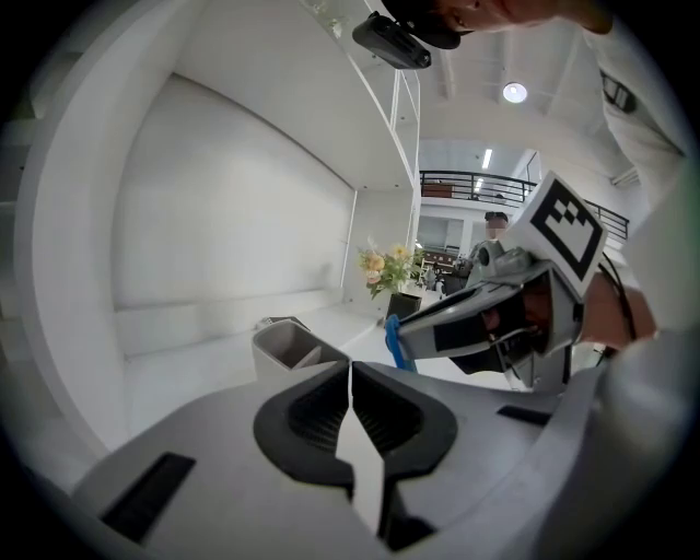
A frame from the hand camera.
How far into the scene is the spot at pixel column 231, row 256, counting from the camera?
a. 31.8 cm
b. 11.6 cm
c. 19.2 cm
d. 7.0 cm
a
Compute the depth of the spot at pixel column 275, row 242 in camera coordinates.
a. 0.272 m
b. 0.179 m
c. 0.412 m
c
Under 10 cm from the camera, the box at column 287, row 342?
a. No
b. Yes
a
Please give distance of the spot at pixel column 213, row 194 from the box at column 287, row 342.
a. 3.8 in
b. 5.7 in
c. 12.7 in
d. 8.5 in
c
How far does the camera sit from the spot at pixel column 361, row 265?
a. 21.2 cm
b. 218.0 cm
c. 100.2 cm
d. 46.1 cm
d
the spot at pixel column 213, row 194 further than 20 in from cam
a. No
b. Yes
a
